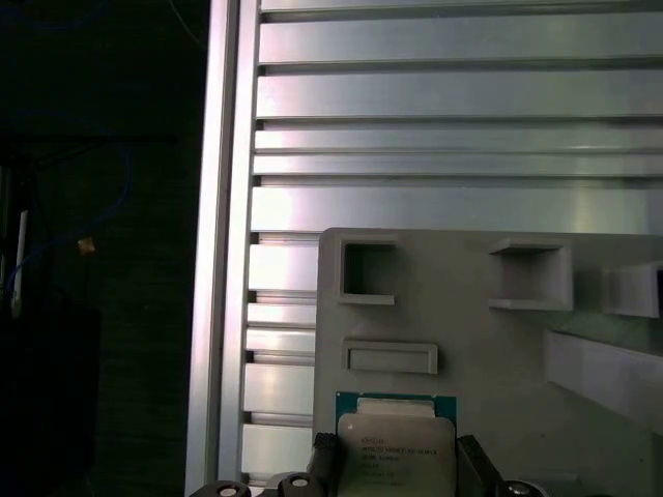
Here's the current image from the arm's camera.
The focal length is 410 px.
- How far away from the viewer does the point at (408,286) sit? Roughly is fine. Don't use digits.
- Two hundred fifty-nine millimetres
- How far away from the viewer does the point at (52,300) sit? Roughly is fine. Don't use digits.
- One thousand one hundred forty-five millimetres
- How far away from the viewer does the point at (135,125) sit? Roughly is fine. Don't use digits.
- One thousand one hundred eighty-eight millimetres
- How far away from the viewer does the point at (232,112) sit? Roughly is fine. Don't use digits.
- Two hundred ninety millimetres
